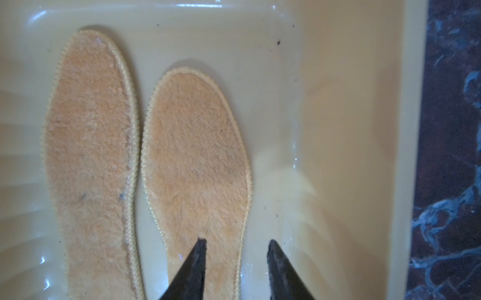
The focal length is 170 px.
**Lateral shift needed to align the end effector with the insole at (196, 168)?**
About 3.1cm to the left, I think.

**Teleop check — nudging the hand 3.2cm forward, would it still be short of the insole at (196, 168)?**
yes

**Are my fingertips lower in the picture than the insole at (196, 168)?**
Yes.

